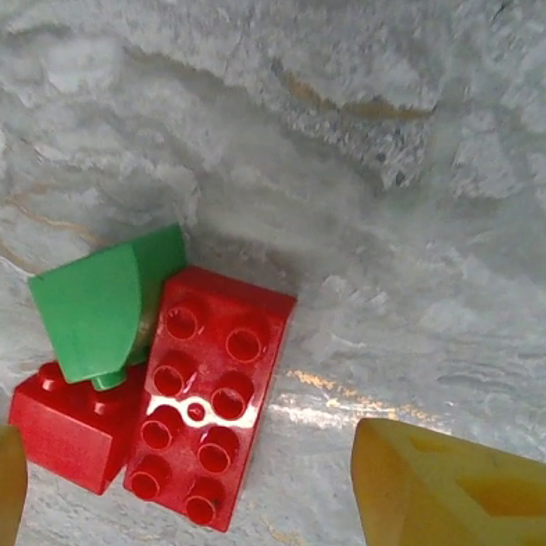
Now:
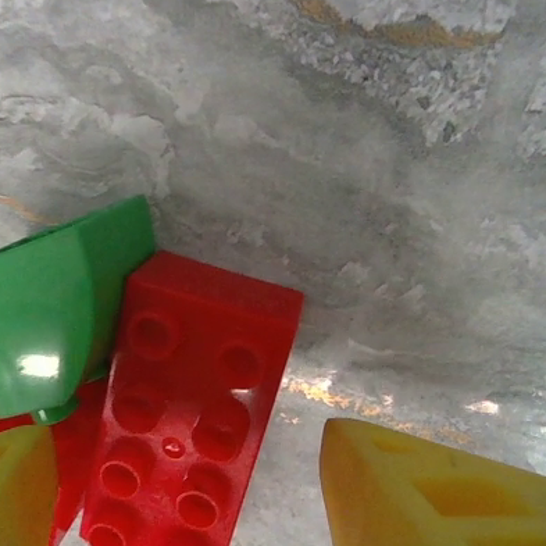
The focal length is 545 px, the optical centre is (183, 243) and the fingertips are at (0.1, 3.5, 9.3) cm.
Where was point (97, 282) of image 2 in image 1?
[144, 285]
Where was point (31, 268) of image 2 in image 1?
[95, 274]
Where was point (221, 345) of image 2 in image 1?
[233, 332]
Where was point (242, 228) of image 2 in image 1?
[251, 249]
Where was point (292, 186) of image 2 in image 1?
[288, 218]
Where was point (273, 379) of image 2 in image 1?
[270, 358]
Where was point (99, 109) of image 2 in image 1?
[146, 160]
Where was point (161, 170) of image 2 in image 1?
[192, 205]
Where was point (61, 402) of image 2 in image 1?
[115, 370]
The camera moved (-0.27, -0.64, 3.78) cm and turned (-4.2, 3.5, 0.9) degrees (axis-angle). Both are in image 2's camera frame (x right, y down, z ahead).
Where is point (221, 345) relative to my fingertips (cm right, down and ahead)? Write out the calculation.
In image 1: (233, 332)
Lens distortion: small
With the camera's turn undone = (233, 332) rotated by (4.2, -3.5, -0.9) degrees = (200, 291)
Shift in y = 291 - 345 = -54 px
Pixels from centre = 291 - 243 = 48 px
Depth = (focal length * move down - pixels from centre * move ahead) / shift = (545 * (-0.64) - 48 * 3.78) / (-54) = (-348.8 - 181.44) / (-54) = -530.24 / (-54) = 9.8 cm
Right of the camera = (x - centre x) * depth / focal length = (221 - 183) * 9.8 / 545 = 0.7 cm
Down from the camera = (y - centre y) * depth / focal length = (345 - 243) * 9.8 / 545 = 1.8 cm
From the fingertips = (right, down, depth) - fingertips = (0.7, 1.8, 9.8) - (0.1, 3.5, 9.3) = (0.6, -1.7, 0.5) cm
Between the fingers? maybe
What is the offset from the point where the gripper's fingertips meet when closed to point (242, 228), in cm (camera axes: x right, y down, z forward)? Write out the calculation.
In image 1: (251, 249)
Lens distortion: small
With the camera's turn undone = (251, 249) rotated by (4.2, -3.5, -0.9) degrees = (217, 208)
Shift in x = 217 - 242 = -25 px
Pixels from centre = 217 - 183 = 34 px
Depth = (focal length * move right - pixels from centre * move ahead) / shift = (545 * (-0.27) - 34 * 3.78) / (-25) = (-147.15 - 128.52) / (-25) = -275.67 / (-25) = 11.0 cm
Right of the camera = (x - centre x) * depth / focal length = (242 - 183) * 11.0 / 545 = 1.2 cm
Down from the camera = (y - centre y) * depth / focal length = (228 - 243) * 11.0 / 545 = -0.3 cm
From the fingertips = (right, down, depth) - fingertips = (1.2, -0.3, 11.0) - (0.1, 3.5, 9.3) = (1.1, -3.8, 1.7) cm
Between the fingers? no
